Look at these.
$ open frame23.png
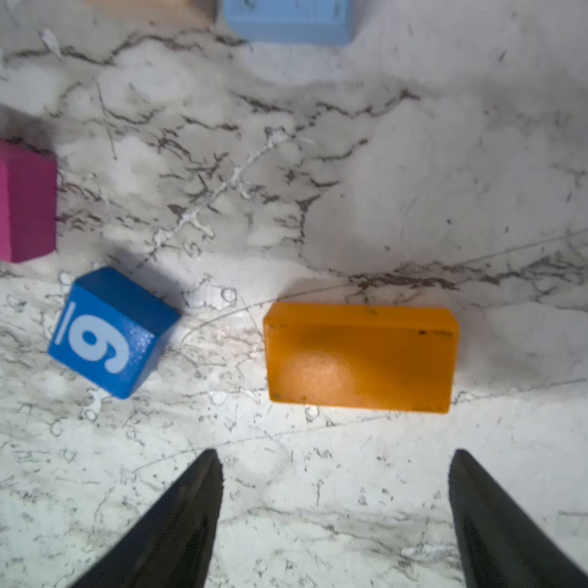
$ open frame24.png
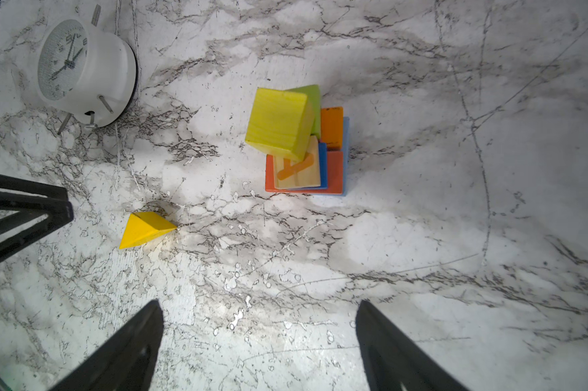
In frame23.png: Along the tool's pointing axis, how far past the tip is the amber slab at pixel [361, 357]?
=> 1.7 centimeters
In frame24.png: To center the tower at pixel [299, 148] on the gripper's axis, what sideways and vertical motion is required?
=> Right 2.3 centimeters, up 5.0 centimeters
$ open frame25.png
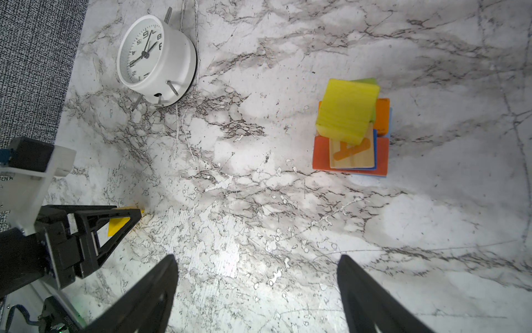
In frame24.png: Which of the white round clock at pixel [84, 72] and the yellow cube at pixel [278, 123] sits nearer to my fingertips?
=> The yellow cube
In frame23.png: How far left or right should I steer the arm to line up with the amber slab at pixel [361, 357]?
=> Right 0.8 centimeters
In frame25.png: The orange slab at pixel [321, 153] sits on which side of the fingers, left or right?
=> Right
